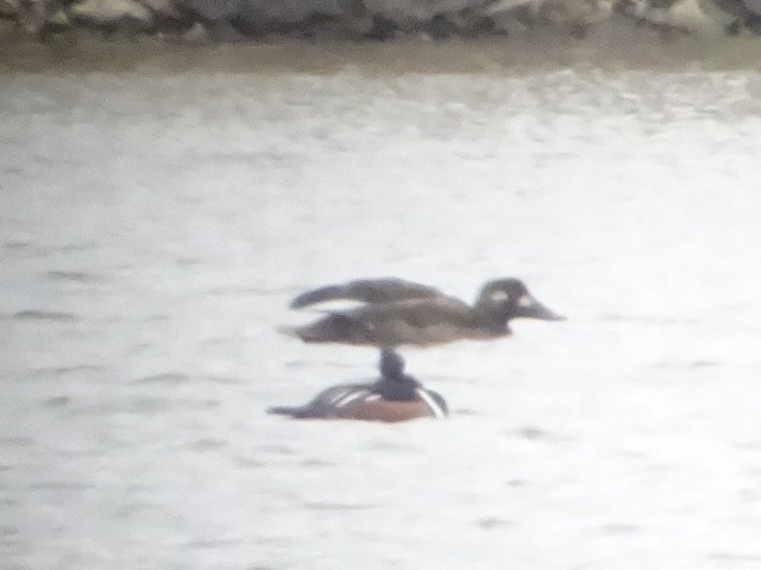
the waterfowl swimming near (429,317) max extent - 0.53 metres.
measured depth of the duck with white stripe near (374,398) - 3.97 metres.
